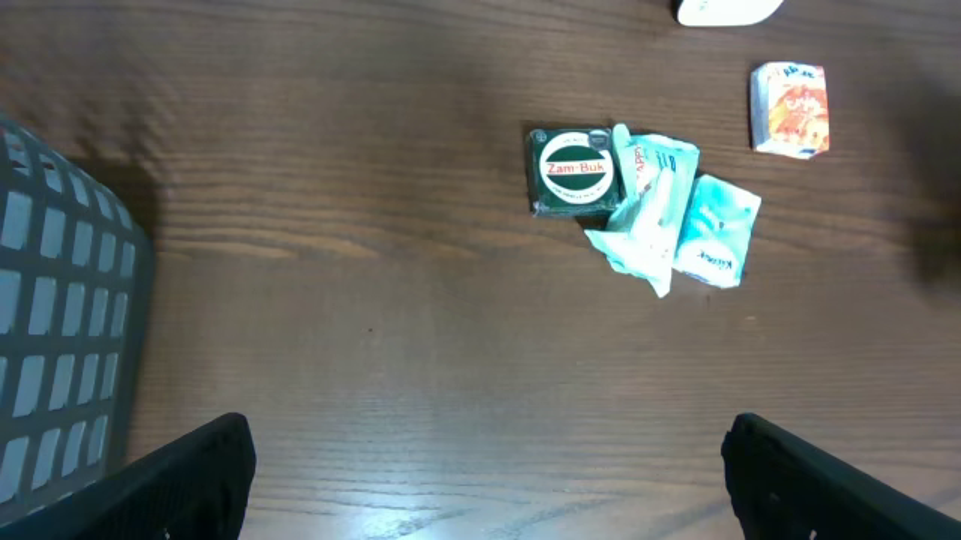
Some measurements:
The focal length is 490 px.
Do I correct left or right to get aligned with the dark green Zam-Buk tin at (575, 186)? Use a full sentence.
In this image, the dark green Zam-Buk tin at (575, 186) sits on the gripper's right.
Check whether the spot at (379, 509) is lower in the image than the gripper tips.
Yep.
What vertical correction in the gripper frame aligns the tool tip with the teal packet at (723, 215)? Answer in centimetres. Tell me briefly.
It's 4.9 cm down.
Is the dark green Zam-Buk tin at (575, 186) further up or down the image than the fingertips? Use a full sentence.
The dark green Zam-Buk tin at (575, 186) is further up in the image.
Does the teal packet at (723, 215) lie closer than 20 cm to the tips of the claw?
Nope
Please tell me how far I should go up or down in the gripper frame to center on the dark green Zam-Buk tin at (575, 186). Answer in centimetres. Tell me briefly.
Go 3.0 cm down.
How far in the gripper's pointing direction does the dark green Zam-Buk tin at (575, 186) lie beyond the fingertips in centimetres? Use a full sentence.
The fingertips would draw level with the dark green Zam-Buk tin at (575, 186) after a forward move of 28.1 cm.
